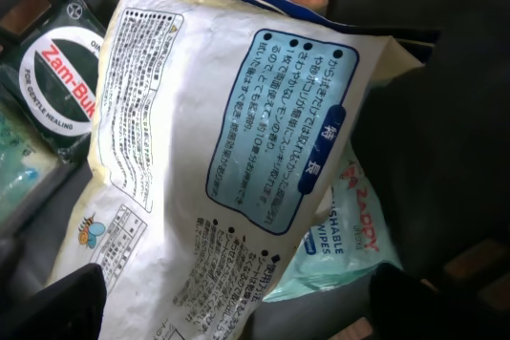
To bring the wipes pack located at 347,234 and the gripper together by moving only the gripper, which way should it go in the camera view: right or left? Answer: right
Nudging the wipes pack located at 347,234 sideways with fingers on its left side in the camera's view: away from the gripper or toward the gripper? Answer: away from the gripper
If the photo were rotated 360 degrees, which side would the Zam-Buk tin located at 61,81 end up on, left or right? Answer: left
